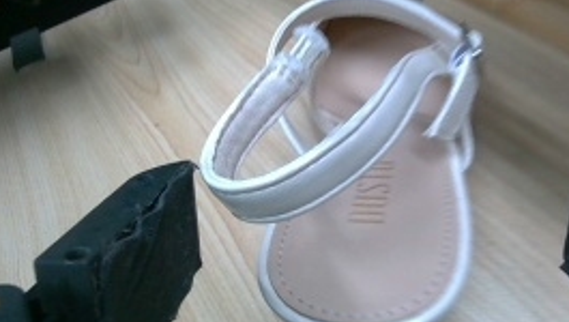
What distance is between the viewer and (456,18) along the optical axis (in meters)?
0.263

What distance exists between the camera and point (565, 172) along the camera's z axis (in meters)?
0.179

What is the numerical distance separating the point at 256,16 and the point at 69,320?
0.274 m

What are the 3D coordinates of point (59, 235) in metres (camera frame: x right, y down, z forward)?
(-0.100, 0.033, 0.225)

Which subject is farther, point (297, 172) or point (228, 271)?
point (228, 271)

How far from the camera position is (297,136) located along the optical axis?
0.224 metres

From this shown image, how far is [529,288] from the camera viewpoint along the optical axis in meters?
0.154

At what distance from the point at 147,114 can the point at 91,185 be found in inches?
1.98

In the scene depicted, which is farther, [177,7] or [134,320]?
[177,7]

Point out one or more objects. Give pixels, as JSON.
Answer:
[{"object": "white sandal", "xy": [372, 220]}]

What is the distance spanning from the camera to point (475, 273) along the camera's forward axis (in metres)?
0.163

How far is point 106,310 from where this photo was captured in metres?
0.066

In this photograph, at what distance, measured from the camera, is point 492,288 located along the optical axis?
0.518 ft

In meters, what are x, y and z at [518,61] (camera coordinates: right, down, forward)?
(0.121, -0.052, 0.228)

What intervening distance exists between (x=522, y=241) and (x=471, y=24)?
14.3cm

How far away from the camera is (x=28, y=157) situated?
0.268 m

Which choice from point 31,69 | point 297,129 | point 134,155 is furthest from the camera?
point 31,69
